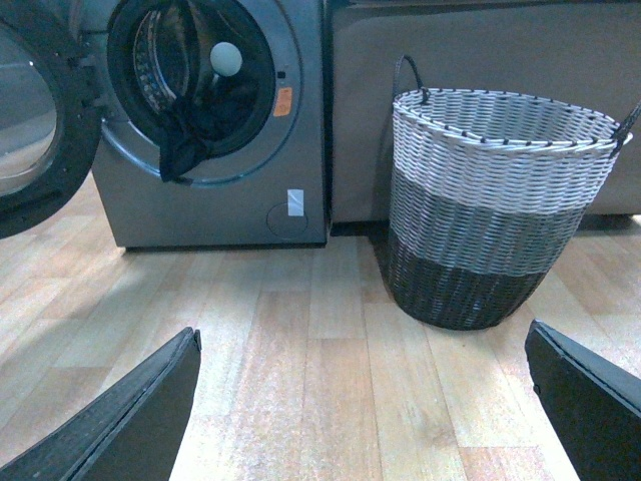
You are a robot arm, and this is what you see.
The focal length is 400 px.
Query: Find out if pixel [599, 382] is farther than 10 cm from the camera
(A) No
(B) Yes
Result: A
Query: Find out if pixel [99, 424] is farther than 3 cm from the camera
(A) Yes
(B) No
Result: A
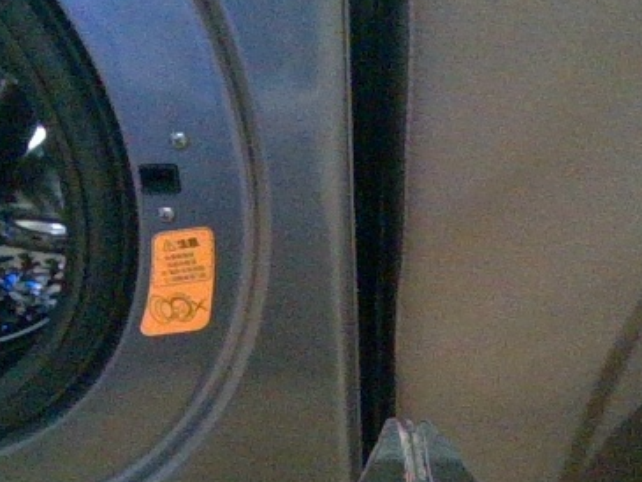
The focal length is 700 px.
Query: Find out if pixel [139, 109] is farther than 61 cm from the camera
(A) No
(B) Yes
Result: A
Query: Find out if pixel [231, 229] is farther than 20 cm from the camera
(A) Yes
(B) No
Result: A
